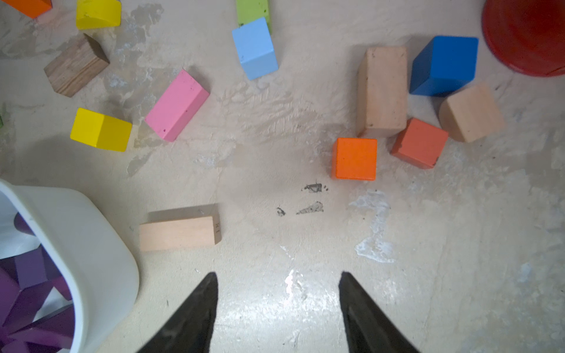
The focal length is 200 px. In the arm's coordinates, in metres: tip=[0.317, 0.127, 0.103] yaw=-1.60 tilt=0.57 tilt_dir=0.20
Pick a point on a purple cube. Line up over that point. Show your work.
Purple cube: pixel (51, 331)
Spot straight below the gripper: (294, 243)
Offset right in the picture ≈ -0.218 m
Offset up in the picture ≈ -0.075 m
Picture right, in the arm's axes = (cos(yaw), sin(yaw)) = (cos(-1.60), sin(-1.60)) = (-0.029, -1.000)
Picture up, in the arm's axes = (-sin(yaw), cos(yaw)) = (1.000, -0.029)
Move = offset right * picture right + offset up * picture up = -0.218 * (-0.029, -1.000) + (-0.075) * (1.000, -0.029) = (-0.069, 0.220) m
New position = tip + move = (0.317, 0.127) + (-0.069, 0.220) = (0.248, 0.347) m
Length of the move = sqrt((-0.069)^2 + 0.220^2) = 0.231 m
Lined up before the move (within 0.02 m)? 0.231 >= 0.02, so no
